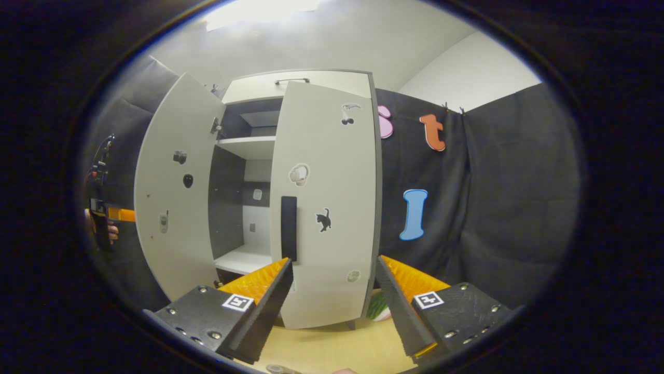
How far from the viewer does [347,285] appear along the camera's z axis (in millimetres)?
398

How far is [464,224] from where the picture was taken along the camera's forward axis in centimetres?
81.2

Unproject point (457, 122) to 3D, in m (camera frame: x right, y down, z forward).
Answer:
(0.873, -0.545, 0.825)

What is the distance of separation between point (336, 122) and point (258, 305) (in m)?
0.431

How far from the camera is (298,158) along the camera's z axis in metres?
0.371

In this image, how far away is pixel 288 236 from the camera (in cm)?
35.9

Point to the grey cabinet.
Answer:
[301,83]

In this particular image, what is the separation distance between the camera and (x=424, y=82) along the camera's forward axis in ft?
4.134

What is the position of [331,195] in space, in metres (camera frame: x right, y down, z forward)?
(-0.003, 0.011, 0.393)

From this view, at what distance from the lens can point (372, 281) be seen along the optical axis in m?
0.417

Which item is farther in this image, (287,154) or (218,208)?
(218,208)

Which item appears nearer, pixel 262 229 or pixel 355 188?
pixel 355 188

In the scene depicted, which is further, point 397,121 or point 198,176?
point 397,121

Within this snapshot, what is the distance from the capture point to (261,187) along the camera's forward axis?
69.7 cm

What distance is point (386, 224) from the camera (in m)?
0.789

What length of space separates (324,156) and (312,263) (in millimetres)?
301

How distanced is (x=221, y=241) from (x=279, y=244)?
31.7 cm

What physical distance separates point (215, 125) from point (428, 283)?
0.592 metres

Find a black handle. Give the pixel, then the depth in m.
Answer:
(288, 227), 0.360 m
